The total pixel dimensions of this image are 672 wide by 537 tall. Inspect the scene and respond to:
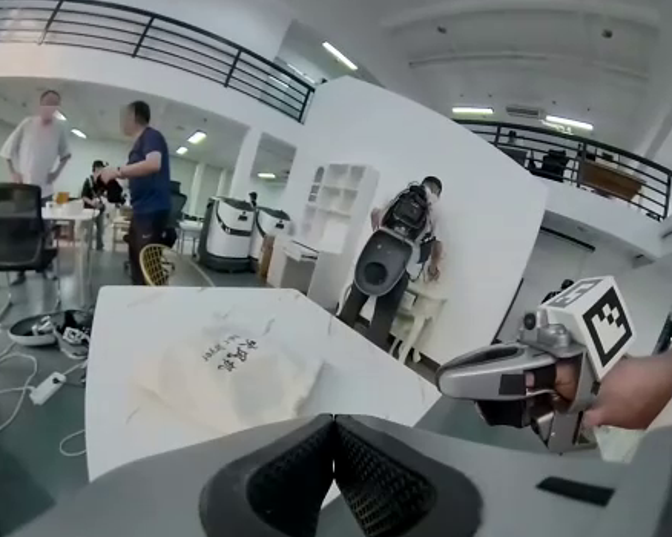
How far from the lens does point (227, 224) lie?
10.547 ft

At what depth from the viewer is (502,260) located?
6.447 ft

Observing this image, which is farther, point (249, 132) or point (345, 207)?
point (249, 132)

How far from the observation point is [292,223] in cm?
398.4

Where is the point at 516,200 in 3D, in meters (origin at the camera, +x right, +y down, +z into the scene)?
(1.722, -0.704, 1.905)

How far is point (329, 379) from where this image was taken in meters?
0.48

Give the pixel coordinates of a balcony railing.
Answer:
(144, 42)

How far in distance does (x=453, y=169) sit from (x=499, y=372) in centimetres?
271.6

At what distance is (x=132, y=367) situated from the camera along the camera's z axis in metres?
0.30

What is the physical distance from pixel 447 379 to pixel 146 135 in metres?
2.11

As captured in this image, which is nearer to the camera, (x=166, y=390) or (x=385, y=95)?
(x=166, y=390)

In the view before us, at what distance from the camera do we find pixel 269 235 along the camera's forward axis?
3.50m

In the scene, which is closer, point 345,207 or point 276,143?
point 345,207

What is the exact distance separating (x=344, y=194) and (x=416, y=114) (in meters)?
1.39

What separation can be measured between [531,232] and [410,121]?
1947mm

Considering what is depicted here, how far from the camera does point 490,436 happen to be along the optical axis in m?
1.38

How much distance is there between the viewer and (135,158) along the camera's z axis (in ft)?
4.31

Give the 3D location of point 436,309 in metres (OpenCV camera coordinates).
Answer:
(1.034, 0.400, 2.239)
